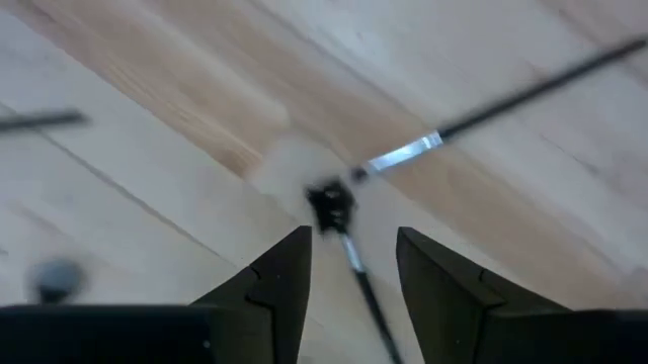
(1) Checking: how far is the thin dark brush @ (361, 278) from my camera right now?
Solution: 18.3 centimetres.
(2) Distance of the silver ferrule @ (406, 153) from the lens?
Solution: 17.1 centimetres.
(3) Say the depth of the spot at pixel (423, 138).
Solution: 16.9 centimetres.
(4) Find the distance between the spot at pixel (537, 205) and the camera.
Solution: 17.1 centimetres.
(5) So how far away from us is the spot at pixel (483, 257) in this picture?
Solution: 17.7 centimetres.
